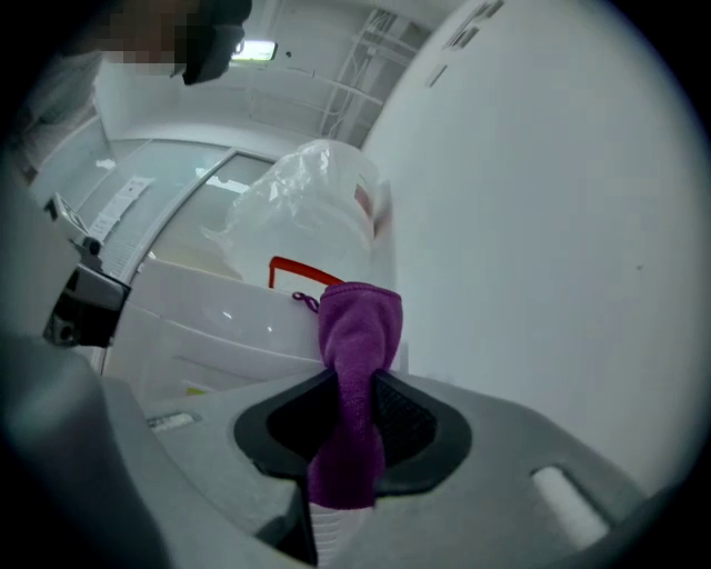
Input: 300 centimetres — is the spot at pixel (240, 166) closer than that to the camera? (Y/N)
Output: Y.
Input: Which is the closer of the two, the purple cloth at (359, 332) or the spot at pixel (294, 215)? Tell me briefly.
Output: The purple cloth at (359, 332) is in front.
Input: distance from camera to the spot at pixel (501, 281)? Tell me briefly.
Output: That's 10.3 centimetres.
Input: is the camera less than 6 centimetres away from the spot at pixel (222, 296)
(Y/N)
Output: N.
Input: Between the spot at pixel (293, 269) and the spot at pixel (406, 183), which is at greater depth? Tell me briefly.
Output: The more distant is the spot at pixel (406, 183).
